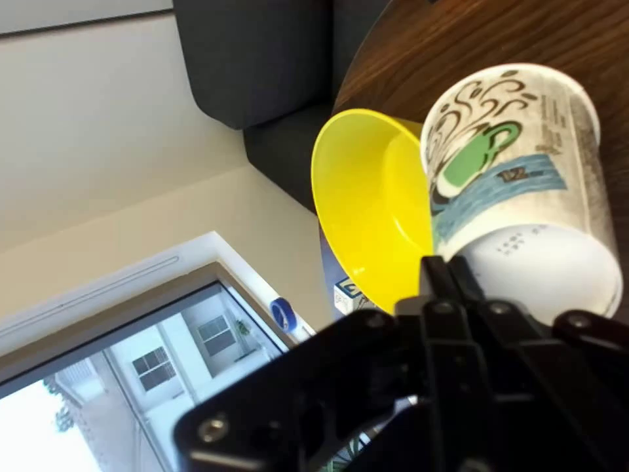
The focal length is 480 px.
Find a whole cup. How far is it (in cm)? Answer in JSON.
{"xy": [510, 132], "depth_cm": 18.1}
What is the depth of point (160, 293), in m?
1.516
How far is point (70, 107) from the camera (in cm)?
131.7
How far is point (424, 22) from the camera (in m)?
0.350
